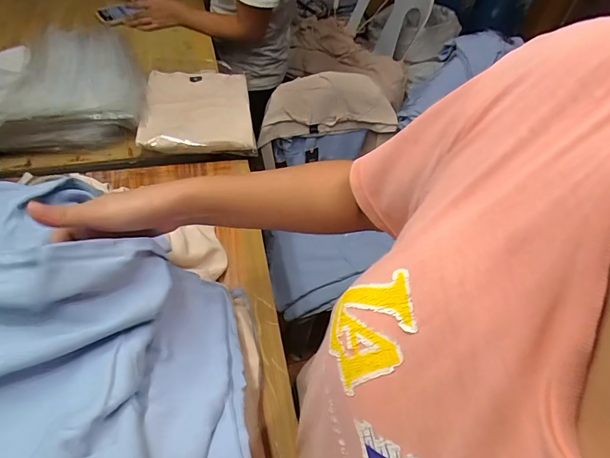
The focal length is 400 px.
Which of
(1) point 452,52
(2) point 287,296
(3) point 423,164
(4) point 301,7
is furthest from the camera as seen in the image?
(4) point 301,7

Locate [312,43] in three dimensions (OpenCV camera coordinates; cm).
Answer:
(3.4, -86.9, 188.3)

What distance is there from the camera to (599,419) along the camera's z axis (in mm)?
145

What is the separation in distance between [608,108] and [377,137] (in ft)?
3.665

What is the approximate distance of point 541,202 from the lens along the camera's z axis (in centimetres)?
18.4

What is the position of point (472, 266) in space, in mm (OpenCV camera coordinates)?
(83, 19, 199)

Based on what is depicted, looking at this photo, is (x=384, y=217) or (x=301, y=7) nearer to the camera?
(x=384, y=217)

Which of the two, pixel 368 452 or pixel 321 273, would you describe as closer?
pixel 368 452

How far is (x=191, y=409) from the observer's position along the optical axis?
353mm

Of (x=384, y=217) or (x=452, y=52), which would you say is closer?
(x=384, y=217)

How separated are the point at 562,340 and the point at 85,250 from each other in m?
0.328

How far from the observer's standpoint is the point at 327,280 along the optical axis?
43.97 inches

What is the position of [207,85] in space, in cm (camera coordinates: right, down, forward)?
(-20.7, -30.4, 85.4)

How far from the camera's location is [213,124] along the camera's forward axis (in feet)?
2.520

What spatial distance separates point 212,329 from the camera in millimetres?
433

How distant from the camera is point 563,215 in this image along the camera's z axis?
173mm

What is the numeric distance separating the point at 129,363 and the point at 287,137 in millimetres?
924

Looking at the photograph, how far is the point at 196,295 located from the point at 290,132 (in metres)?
0.814

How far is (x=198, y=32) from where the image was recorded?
1.030m

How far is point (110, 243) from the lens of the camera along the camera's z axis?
34.3cm

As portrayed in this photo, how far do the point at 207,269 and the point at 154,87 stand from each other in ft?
1.426

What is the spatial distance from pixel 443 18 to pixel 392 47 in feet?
1.741

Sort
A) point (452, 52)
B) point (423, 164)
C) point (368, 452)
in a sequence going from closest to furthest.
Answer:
point (368, 452), point (423, 164), point (452, 52)
